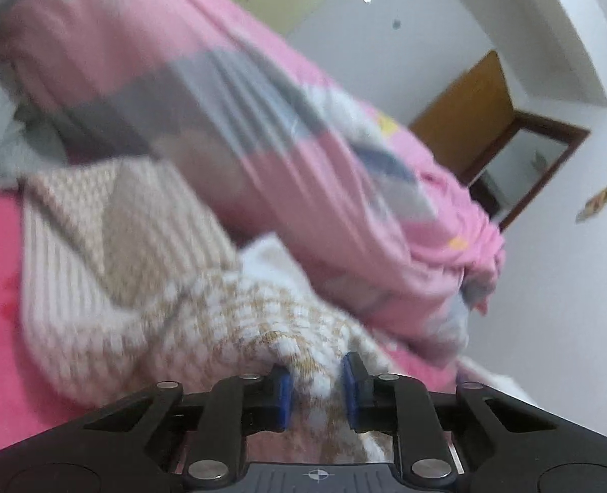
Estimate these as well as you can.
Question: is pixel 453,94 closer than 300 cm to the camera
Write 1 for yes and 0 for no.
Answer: 1

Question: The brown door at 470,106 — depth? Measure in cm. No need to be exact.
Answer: 190 cm.

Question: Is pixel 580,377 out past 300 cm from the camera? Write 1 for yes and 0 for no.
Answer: 0

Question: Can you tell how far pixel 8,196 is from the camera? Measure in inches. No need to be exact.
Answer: 10 in.

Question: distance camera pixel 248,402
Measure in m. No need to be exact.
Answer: 0.09 m.

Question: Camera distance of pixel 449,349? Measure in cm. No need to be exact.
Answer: 81 cm.

